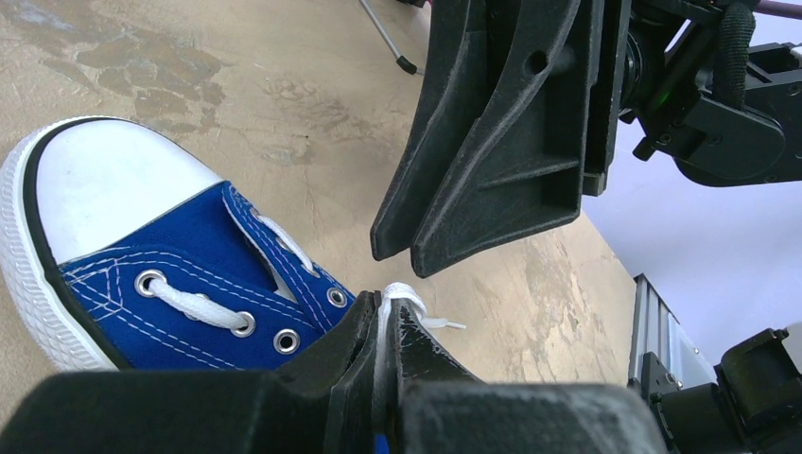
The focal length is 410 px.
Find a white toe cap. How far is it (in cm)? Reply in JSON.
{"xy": [118, 175], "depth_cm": 14.7}
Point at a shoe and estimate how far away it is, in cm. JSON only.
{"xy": [160, 279], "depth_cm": 14.0}
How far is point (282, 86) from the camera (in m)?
0.301
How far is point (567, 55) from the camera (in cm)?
14.1
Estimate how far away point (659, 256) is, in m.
0.637
